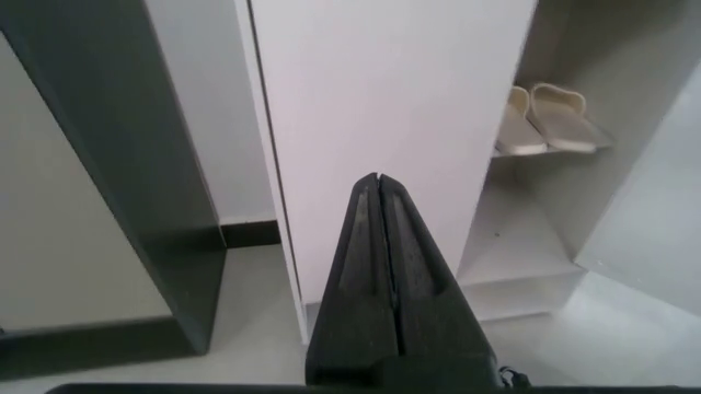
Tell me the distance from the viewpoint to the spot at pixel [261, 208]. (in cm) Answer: Looks like 71.1 centimeters.
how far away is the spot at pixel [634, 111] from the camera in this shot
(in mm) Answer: Estimated at 439 millimeters.
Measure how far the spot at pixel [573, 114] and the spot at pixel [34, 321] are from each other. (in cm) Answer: The distance is about 79.2 centimeters.
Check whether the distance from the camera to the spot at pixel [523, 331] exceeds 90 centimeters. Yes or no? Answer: No.
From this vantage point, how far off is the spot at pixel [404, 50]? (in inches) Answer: I'd say 11.7 inches.
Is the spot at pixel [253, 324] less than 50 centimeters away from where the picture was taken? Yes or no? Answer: No.
